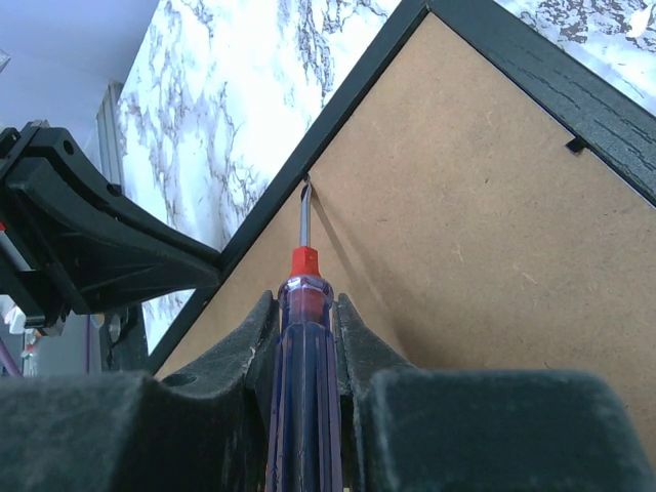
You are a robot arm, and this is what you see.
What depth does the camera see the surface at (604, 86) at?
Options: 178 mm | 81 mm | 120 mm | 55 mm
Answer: 120 mm
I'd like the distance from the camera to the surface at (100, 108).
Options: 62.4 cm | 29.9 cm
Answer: 62.4 cm
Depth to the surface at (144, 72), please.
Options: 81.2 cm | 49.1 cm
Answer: 49.1 cm
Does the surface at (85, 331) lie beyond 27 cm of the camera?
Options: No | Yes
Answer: Yes
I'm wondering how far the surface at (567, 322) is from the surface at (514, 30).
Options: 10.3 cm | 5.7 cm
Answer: 10.3 cm
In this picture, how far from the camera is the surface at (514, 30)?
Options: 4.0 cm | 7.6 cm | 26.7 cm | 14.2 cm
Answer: 14.2 cm
